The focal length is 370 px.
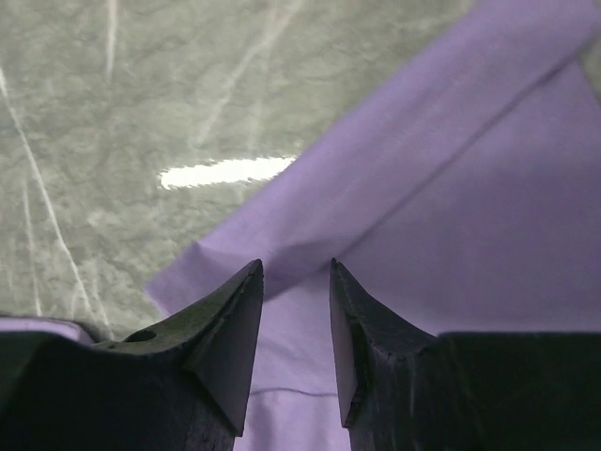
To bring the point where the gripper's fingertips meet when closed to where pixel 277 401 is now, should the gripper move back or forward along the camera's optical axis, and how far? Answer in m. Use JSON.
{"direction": "forward", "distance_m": 0.033}

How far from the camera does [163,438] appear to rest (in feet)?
0.200

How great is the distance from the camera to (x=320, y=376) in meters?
0.173

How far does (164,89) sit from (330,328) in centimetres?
12.9

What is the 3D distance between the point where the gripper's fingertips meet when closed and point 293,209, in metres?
0.025

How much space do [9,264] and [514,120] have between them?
264 mm

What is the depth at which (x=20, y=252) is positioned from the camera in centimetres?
20.5

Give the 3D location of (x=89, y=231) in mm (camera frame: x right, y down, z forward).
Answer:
(-113, 4, 190)

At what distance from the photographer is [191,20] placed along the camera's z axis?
0.152 meters

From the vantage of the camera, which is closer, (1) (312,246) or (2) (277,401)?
(1) (312,246)

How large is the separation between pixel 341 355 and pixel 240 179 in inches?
3.60

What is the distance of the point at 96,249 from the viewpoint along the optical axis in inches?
7.53

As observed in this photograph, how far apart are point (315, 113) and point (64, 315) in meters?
0.181

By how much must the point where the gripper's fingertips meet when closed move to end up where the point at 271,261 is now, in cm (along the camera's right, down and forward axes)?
(-1.0, -0.2, 1.2)

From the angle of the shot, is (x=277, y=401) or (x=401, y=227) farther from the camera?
(x=277, y=401)

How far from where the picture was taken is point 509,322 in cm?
14.6

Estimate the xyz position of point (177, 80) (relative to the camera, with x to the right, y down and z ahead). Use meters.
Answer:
(-0.056, -0.062, 0.159)

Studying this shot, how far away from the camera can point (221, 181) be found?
165mm

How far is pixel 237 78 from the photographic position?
0.501 ft

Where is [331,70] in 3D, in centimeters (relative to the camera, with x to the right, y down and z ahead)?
(0.9, -5.9, 14.2)

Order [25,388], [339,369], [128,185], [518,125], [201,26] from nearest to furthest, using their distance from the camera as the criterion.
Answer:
[25,388]
[339,369]
[518,125]
[201,26]
[128,185]

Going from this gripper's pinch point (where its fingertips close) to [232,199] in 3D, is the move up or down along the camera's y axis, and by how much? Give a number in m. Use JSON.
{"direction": "up", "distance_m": 0.029}

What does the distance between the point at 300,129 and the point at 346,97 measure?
0.022m

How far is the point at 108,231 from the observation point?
18.7 centimetres

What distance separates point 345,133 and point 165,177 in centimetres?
8.6

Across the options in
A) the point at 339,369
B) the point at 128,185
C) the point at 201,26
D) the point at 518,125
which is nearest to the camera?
the point at 339,369
